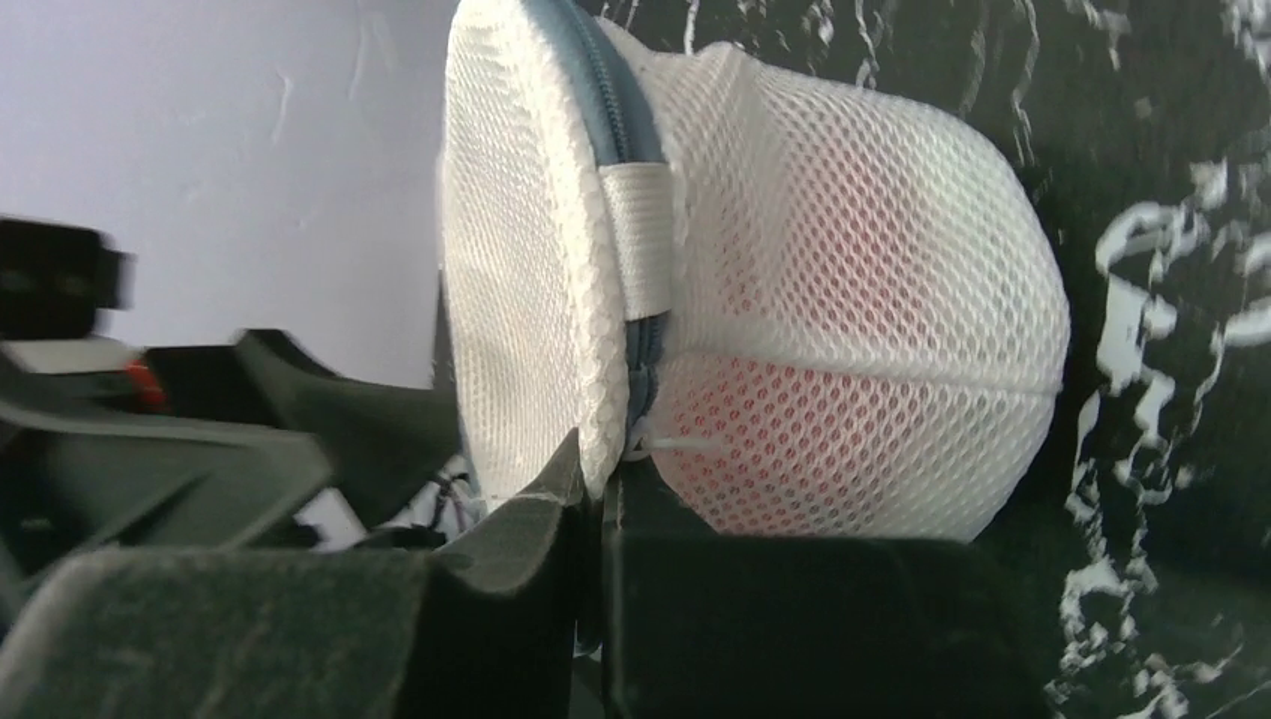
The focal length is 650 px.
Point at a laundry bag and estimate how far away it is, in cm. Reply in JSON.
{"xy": [756, 291], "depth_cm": 12.8}
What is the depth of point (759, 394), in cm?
13.6
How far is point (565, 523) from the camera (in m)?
0.089
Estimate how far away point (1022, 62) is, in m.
0.207
